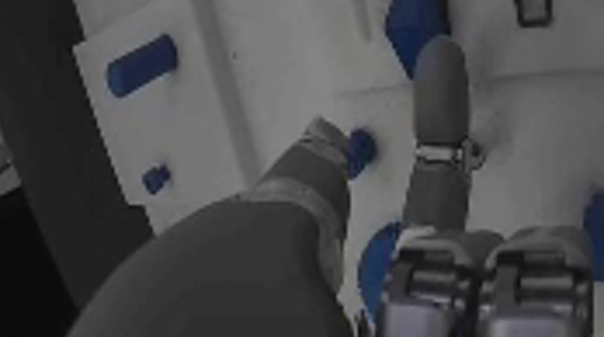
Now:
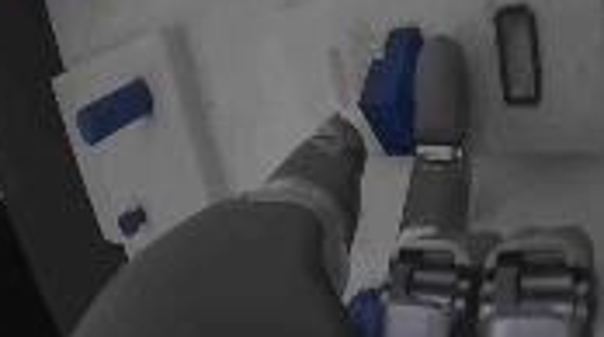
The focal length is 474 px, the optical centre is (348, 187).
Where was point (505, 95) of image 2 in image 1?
[518, 18]
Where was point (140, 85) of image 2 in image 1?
[166, 40]
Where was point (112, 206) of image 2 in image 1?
[135, 168]
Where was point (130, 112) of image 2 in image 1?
[155, 68]
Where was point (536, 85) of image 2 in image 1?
[547, 6]
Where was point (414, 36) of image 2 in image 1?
out of view
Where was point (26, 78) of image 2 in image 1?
[41, 53]
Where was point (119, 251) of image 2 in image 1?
[140, 215]
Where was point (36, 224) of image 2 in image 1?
[54, 200]
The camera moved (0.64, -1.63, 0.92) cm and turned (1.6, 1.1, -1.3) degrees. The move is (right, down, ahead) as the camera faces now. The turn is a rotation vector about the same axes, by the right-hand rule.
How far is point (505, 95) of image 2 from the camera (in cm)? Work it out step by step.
In image 1: (518, 18)
Lens distortion: too large to triangulate
Depth ≈ 13.6 cm
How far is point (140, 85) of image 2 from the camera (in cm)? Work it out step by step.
In image 1: (166, 40)
Lens distortion: too large to triangulate
Depth ≈ 22.4 cm
